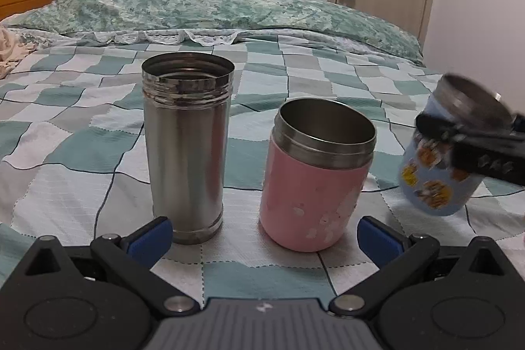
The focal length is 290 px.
(1) To slide the tall plain steel cup near (187, 88) horizontally in the image until it touches the pink steel cup near (321, 144), which way does the tall plain steel cup near (187, 88) move, right or left?
Solution: Right.
(2) If someone who confuses left with right were asked to point at the object on the right here, which would they point at, the tall plain steel cup near (187, 88) or the blue cartoon cup near (438, 188)?
Solution: The tall plain steel cup.
(3) If a detector's box slid from the pink steel cup near (321, 144) onto the blue cartoon cup near (438, 188) by mistake, did it slide right or left?
Solution: Right.
(4) With columns numbered from the right edge, is the column shift that would bring the bed cover near (51, 141) to the centre positive or negative?
Solution: Negative.
